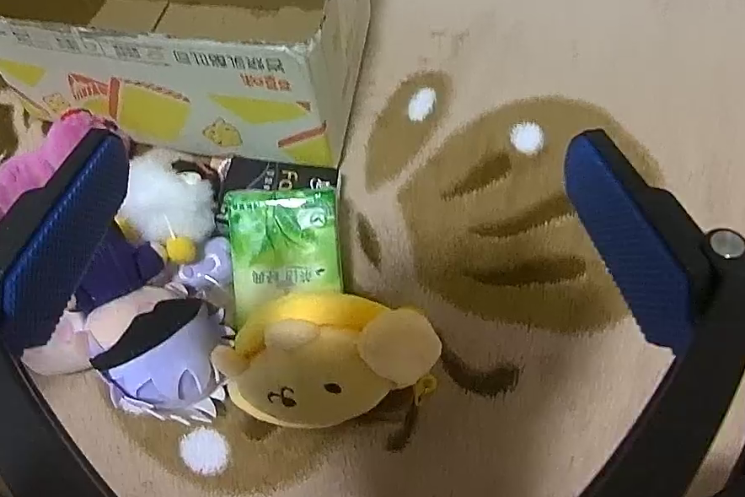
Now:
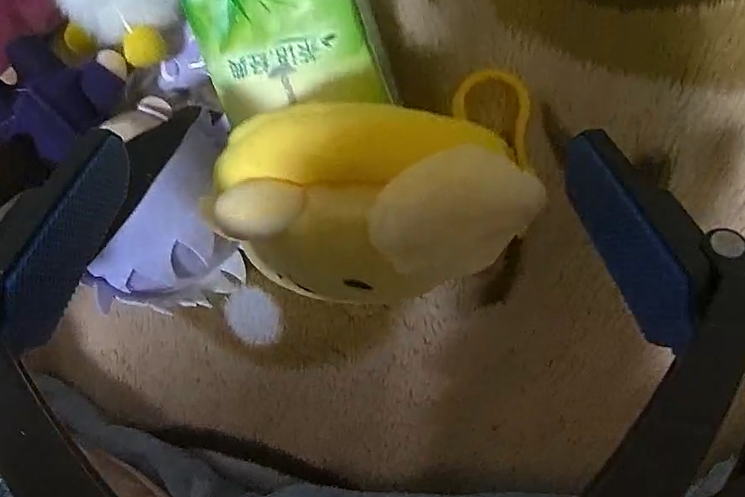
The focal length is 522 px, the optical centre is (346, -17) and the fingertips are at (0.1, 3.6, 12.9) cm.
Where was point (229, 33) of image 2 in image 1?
[258, 254]
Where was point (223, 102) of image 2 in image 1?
[238, 297]
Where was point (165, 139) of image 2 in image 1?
[186, 306]
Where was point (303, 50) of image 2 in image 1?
[303, 274]
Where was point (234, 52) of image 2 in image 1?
[258, 267]
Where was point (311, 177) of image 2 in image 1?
[324, 321]
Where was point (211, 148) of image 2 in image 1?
[212, 326]
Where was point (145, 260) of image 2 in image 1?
[162, 376]
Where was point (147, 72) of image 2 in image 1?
[176, 267]
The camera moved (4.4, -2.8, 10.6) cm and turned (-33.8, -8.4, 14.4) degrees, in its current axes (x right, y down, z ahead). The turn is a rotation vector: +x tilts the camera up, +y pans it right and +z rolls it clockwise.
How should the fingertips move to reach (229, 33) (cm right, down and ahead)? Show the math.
Same point in image 1: (258, 254)
Lens distortion: large, but it mostly cancels out here
With the camera's turn undone = (258, 254) rotated by (33.8, 8.4, -14.4) degrees = (367, -71)
Parallax in x = 367 - 229 = 138 px
Pixels from centre = 367 - 346 = 21 px
Depth = (focal length * move right - pixels from centre * move ahead) / parallax = (522 * 4.4 - 21 * 10.6) / 138 = (2296.8 - 222.6) / 138 = 2074.2 / 138 = 15.0 cm
Right of the camera = (x - centre x) * depth / focal length = (229 - 346) * 15.0 / 522 = -3.4 cm
Down from the camera = (y - centre y) * depth / focal length = (33 - (-17)) * 15.0 / 522 = 1.4 cm
Offset = (right, down, depth) - fingertips = (-3.4, 1.4, 15.0) - (0.1, 3.6, 12.9) = (-3.5, -2.2, 2.1) cm
Would the fingertips close on that exact spot? no
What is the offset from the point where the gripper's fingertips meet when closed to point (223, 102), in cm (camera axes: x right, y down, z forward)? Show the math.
Same point in image 1: (238, 297)
Lens distortion: too large to triangulate
Estimated depth: about 15.8 cm
Right of the camera: about -3.9 cm
Down from the camera: about 3.7 cm
Offset = (right, down, depth) - fingertips = (-3.9, 3.7, 15.8) - (0.1, 3.6, 12.9) = (-4.0, 0.1, 2.9) cm
Would the fingertips close on that exact spot? no
